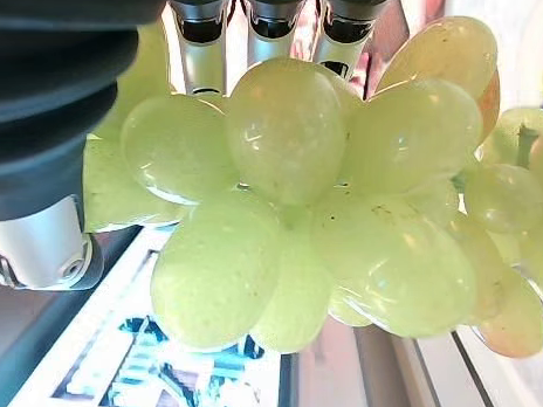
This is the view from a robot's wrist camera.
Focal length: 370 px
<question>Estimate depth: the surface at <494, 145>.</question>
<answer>5.4in</answer>
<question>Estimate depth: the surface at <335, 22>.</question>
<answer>4.3in</answer>
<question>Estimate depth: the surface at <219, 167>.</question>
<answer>3.3in</answer>
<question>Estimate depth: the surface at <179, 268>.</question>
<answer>3.0in</answer>
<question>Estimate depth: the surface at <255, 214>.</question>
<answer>3.4in</answer>
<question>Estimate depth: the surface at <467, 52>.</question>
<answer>4.4in</answer>
